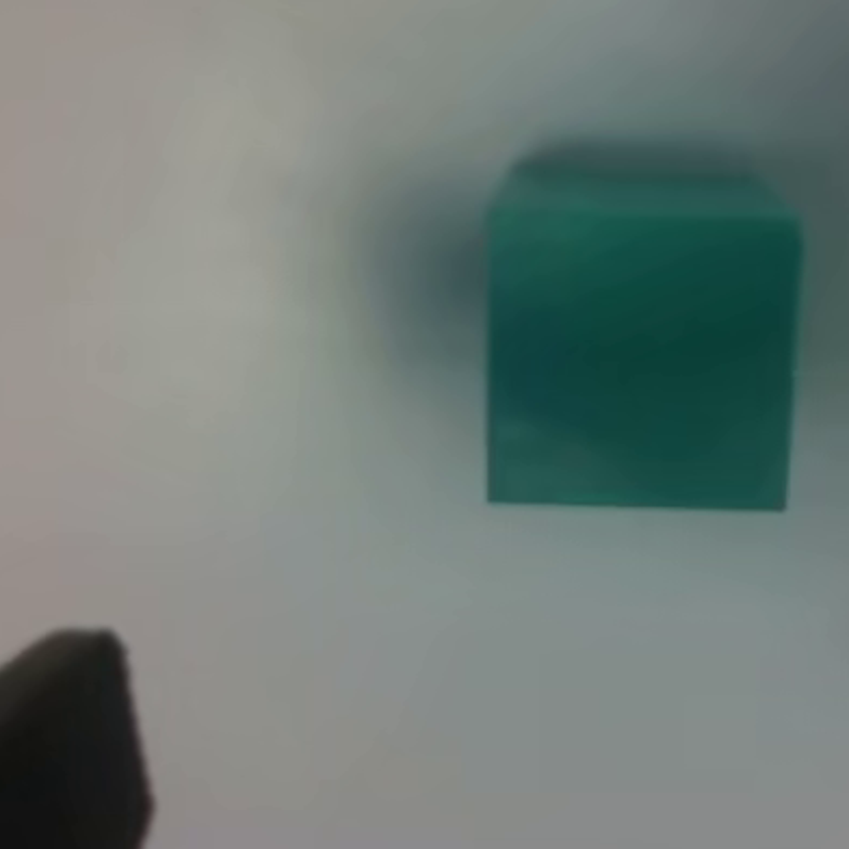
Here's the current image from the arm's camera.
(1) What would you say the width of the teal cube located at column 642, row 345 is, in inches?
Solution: Roughly 1.6 in.
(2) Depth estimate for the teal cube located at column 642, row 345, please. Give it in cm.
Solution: Roughly 17.4 cm.
